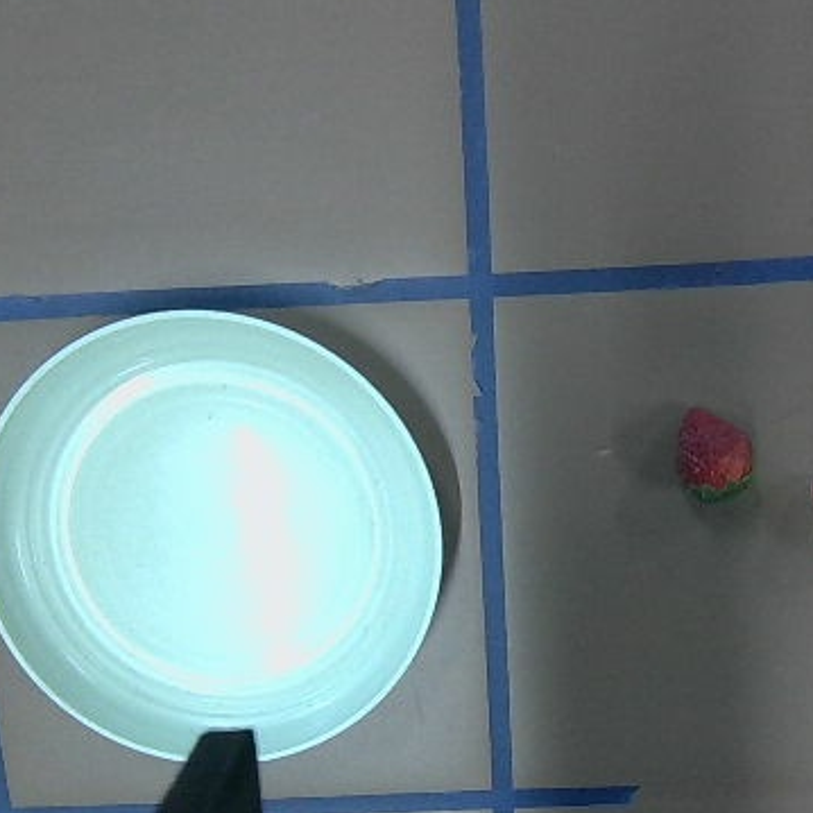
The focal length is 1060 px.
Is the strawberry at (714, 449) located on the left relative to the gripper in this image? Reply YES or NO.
NO
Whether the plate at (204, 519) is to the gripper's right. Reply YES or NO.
NO
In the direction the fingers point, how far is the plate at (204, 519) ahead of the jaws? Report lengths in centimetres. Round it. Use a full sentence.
The approach depth from the fingertips to the plate at (204, 519) is about 30 centimetres.
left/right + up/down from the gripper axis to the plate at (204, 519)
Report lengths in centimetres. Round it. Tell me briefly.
Move the gripper 15 centimetres left and 3 centimetres down.
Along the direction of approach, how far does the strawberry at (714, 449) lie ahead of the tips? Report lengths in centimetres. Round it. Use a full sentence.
The approach depth from the fingertips to the strawberry at (714, 449) is about 28 centimetres.
